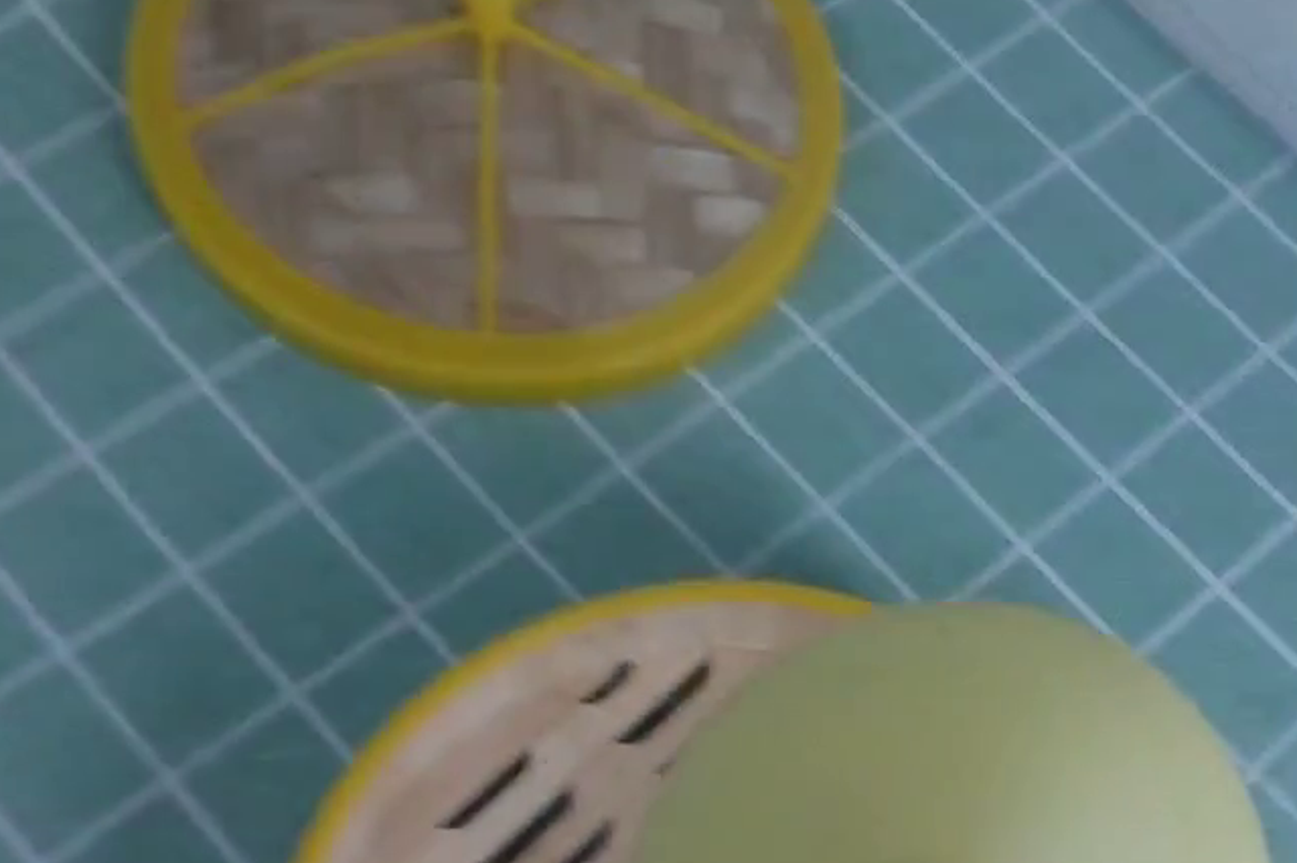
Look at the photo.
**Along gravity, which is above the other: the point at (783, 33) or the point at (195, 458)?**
The point at (783, 33).

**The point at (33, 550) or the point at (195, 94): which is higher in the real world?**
The point at (195, 94).

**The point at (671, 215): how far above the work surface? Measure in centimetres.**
Roughly 2.7 cm.

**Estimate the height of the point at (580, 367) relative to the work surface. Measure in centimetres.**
Roughly 2.2 cm.

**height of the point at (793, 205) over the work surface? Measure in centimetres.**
Roughly 2.5 cm.

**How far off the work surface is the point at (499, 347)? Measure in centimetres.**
Roughly 2.4 cm.

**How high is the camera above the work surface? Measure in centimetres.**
Roughly 49.4 cm.

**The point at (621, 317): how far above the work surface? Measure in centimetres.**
Roughly 2.4 cm.

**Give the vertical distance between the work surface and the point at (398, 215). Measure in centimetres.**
Roughly 2.9 cm.

